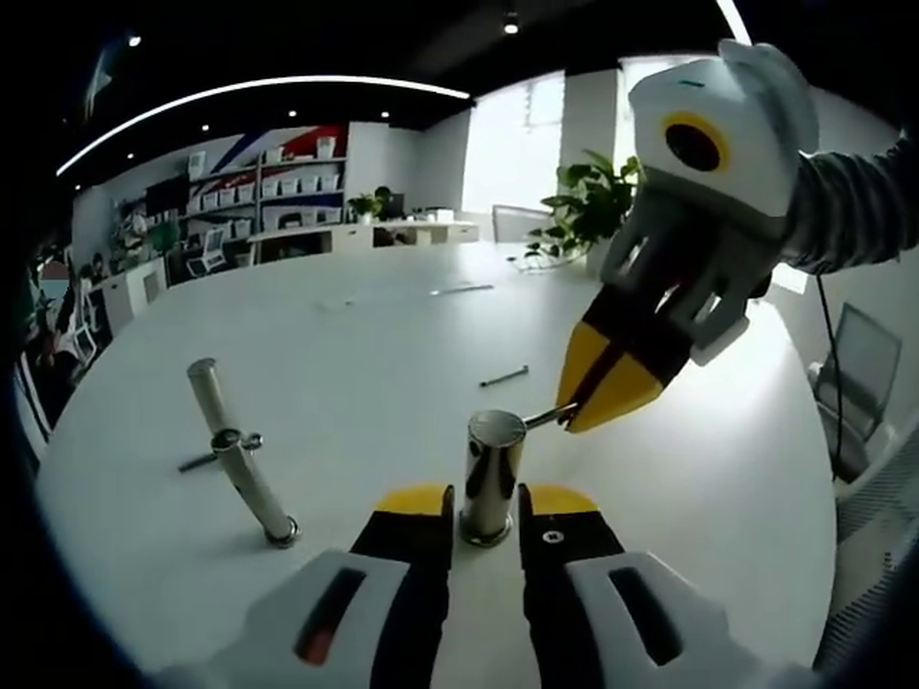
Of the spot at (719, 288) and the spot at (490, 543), the spot at (719, 288) is higher.
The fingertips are 1.1 inches off the work surface.
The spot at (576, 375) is 2.6 inches above the work surface.
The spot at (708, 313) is 4.3 inches above the work surface.
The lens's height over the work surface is 5.2 inches.
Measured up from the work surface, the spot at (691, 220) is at 5.7 inches.
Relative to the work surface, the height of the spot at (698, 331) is 4.0 inches.
